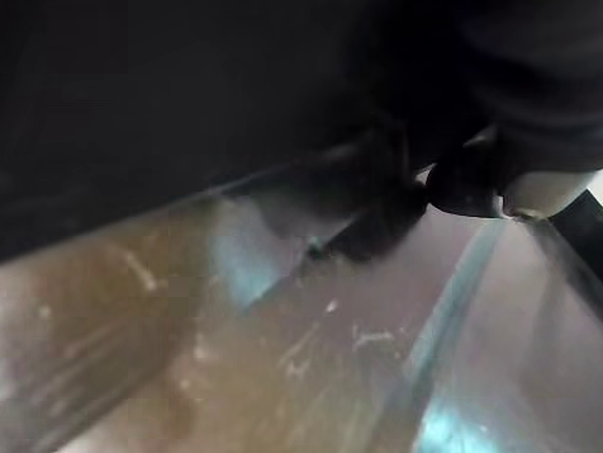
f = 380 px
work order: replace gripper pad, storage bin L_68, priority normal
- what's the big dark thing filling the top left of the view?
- unclear, just a smooth black shape with a straight lower edge
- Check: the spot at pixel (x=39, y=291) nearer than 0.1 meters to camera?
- yes
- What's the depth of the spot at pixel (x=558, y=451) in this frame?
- 0.103 meters
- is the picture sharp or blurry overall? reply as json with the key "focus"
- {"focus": "blurry"}
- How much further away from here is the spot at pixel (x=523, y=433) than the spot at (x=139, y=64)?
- 0.046 meters
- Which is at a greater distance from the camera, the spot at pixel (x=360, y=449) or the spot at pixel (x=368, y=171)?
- the spot at pixel (x=368, y=171)
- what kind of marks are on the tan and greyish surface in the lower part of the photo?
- pale scratches or scuffs
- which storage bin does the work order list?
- L_68
